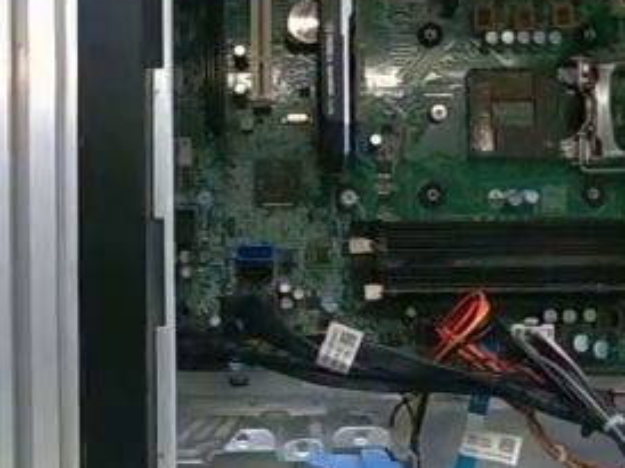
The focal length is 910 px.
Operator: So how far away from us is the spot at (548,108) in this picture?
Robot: 0.426 m
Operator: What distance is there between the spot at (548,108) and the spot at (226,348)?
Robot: 0.186 m
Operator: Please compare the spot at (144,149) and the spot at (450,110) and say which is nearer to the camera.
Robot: The spot at (144,149)
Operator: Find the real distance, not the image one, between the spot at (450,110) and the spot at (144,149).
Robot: 0.200 m
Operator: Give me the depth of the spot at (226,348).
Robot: 0.376 m
